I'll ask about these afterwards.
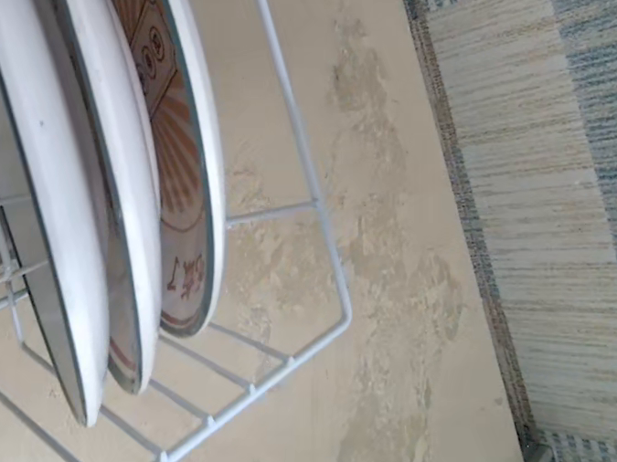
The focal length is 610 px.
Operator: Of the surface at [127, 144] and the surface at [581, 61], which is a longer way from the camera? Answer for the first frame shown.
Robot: The surface at [581, 61]
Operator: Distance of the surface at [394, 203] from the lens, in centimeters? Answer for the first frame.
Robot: ~59.2cm
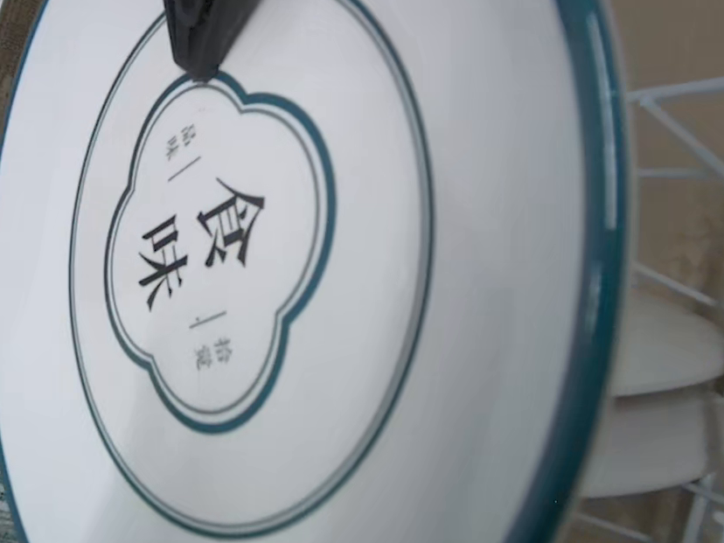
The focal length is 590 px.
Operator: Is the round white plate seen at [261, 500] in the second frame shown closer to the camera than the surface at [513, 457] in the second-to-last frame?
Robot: Yes
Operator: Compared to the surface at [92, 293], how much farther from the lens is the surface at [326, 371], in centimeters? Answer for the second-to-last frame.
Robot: ~35.5cm
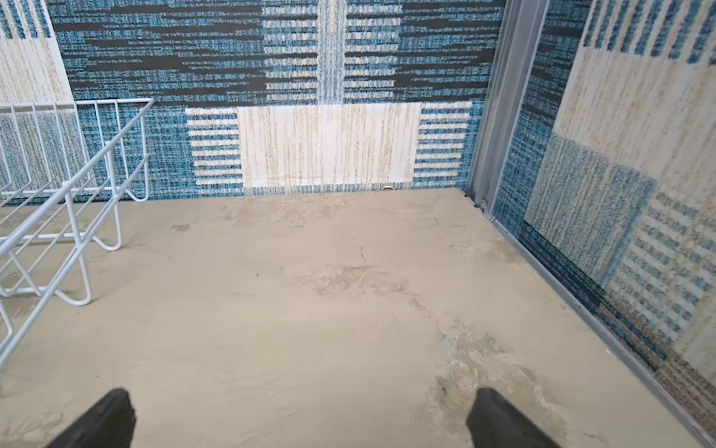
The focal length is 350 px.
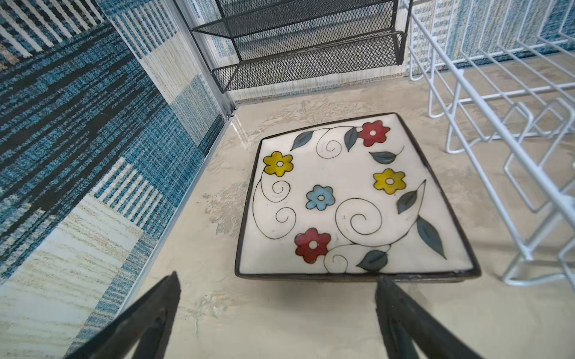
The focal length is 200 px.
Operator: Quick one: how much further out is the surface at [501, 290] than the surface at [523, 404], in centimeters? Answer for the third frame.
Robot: ~9.3cm
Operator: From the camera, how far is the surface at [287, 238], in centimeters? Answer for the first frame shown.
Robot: ~47.3cm
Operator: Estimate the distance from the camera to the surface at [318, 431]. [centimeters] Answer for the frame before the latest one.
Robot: ~22.1cm
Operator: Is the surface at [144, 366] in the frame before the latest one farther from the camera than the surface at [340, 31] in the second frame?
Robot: Yes
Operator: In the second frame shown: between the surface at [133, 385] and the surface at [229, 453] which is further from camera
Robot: The surface at [133, 385]
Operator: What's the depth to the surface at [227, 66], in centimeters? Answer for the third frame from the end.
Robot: ~13.6cm
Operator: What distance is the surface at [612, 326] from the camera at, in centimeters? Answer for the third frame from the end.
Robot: ~7.7cm
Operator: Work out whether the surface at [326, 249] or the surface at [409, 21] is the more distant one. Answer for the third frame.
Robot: The surface at [409, 21]
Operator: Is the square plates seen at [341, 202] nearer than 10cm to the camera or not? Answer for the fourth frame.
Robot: No
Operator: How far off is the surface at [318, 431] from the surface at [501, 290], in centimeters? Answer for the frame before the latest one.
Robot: ~21.1cm
